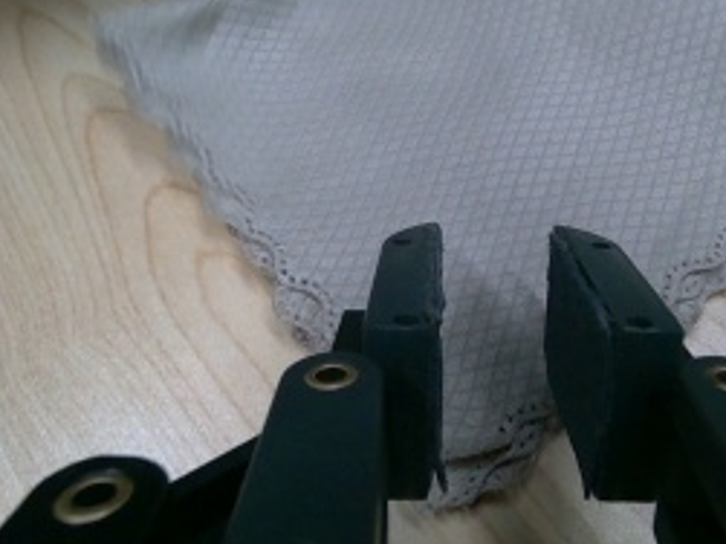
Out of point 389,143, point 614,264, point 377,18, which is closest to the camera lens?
point 614,264

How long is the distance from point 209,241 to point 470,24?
0.243ft

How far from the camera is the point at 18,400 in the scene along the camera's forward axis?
0.123 m

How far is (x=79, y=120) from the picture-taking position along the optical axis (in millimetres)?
154

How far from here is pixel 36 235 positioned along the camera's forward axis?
5.52 inches

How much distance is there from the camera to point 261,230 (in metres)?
0.127

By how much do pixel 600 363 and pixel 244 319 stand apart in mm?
72

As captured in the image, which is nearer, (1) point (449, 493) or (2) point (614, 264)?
(2) point (614, 264)

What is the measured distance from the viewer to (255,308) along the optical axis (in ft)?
0.405

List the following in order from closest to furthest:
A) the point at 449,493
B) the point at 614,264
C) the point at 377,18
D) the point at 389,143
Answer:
the point at 614,264
the point at 449,493
the point at 389,143
the point at 377,18

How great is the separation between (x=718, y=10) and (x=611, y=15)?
2.2 centimetres

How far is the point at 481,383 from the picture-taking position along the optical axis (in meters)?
0.094

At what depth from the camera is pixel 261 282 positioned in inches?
4.95

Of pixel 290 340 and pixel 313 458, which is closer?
pixel 313 458

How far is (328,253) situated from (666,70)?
0.255ft

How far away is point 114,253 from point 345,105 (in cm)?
5.6

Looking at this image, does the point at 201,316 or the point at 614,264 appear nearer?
the point at 614,264

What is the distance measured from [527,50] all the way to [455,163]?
0.036 meters

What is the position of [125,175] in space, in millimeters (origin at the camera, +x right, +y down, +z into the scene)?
(-51, -21, 144)

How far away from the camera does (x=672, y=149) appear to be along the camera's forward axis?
109mm

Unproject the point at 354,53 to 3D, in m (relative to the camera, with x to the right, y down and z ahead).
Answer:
(-0.002, -0.049, 0.141)

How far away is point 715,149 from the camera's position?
0.107 metres

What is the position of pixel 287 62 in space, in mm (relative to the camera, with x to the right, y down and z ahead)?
(-16, -47, 144)
